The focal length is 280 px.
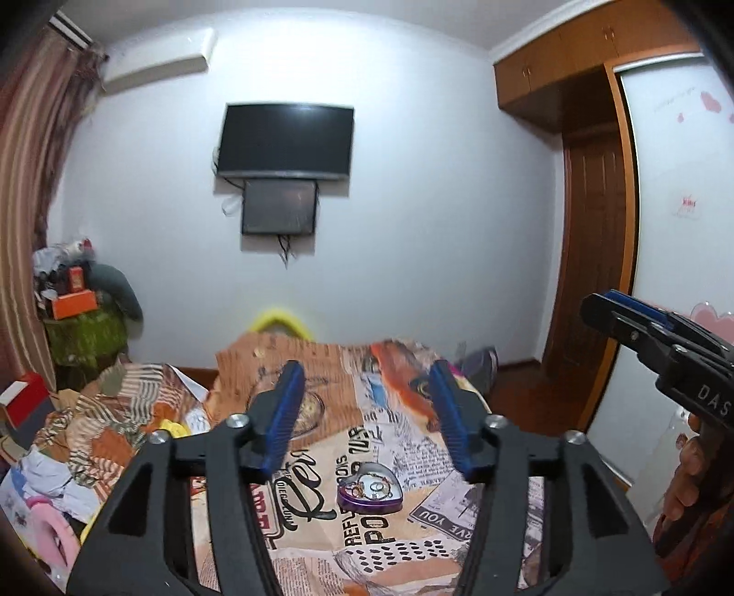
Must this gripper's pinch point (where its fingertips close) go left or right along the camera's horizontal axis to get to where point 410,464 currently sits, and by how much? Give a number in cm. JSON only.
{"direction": "right", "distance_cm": 8.1}

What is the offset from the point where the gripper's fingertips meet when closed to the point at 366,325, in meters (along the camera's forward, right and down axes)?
(1.572, -0.006, 0.146)

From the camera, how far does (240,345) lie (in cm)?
80.1

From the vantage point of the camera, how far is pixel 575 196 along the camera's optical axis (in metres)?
1.654

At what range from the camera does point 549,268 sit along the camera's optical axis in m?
1.991

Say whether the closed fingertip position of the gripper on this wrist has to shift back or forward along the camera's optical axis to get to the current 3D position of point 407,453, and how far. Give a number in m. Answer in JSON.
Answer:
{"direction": "forward", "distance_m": 0.352}

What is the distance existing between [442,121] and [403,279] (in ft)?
3.530

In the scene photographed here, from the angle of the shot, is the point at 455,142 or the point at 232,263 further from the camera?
the point at 455,142

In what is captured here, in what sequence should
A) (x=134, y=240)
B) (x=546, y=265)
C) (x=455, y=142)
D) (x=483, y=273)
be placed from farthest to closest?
(x=546, y=265)
(x=483, y=273)
(x=455, y=142)
(x=134, y=240)

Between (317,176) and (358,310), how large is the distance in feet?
2.628

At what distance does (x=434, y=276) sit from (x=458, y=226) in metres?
0.365

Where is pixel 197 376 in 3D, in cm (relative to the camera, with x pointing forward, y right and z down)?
(89.2, -64.0, 30.6)

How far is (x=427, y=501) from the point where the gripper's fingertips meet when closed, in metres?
0.393

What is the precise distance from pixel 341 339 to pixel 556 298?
173.1 centimetres

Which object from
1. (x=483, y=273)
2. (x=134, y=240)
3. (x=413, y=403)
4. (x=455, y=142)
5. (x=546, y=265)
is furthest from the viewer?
(x=546, y=265)

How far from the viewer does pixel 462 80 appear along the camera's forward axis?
147.7 centimetres

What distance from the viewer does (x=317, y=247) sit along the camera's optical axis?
1528mm

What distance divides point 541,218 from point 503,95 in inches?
39.41

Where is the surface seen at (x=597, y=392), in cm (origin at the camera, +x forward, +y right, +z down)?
(93.9, 109.0, 45.8)

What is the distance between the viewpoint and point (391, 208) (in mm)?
1577

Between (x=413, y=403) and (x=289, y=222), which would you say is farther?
(x=289, y=222)

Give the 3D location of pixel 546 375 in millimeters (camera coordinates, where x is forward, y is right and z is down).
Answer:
(1975, 1517, 682)

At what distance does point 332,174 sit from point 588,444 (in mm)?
1525

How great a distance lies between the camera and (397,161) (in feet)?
4.994

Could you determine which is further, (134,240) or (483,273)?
(483,273)

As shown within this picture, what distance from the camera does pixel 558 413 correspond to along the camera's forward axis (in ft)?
4.808

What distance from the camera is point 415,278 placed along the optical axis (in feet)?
5.612
